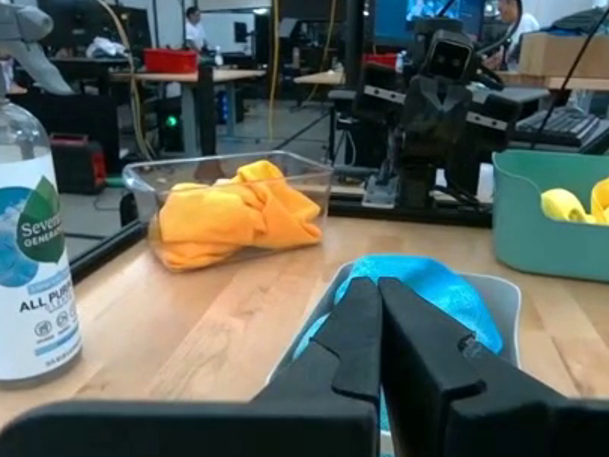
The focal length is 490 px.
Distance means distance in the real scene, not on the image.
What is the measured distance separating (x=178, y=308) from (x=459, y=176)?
0.512 m

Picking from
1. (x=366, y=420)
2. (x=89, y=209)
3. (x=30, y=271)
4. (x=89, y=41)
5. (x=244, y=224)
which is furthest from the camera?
(x=89, y=41)

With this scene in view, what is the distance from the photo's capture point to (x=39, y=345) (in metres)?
0.372

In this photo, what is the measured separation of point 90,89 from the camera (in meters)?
4.310

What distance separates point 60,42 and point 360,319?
484.9 cm

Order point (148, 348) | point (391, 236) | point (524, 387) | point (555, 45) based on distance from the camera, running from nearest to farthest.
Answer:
1. point (524, 387)
2. point (148, 348)
3. point (391, 236)
4. point (555, 45)

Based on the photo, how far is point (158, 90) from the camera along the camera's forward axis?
194.23 inches

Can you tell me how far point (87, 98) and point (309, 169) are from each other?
390.1cm

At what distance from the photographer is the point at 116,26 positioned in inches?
173.54

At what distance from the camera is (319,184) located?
2.110 ft

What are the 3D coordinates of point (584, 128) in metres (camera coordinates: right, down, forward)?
(0.632, -0.226, 1.058)

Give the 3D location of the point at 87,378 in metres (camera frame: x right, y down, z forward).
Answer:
(-0.168, 0.116, 0.388)

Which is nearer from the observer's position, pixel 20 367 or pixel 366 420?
pixel 366 420

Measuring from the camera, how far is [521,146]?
41.18 inches

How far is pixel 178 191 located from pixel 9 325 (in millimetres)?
258

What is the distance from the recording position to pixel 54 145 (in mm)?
3728

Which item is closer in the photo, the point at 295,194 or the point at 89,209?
the point at 295,194

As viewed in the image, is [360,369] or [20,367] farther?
[20,367]

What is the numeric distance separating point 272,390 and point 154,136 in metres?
5.160

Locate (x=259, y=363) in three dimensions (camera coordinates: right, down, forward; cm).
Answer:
(-3.7, 11.1, 40.7)

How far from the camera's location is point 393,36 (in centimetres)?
121.2

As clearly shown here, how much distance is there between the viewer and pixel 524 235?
52.6cm

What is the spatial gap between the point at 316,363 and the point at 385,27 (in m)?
1.240
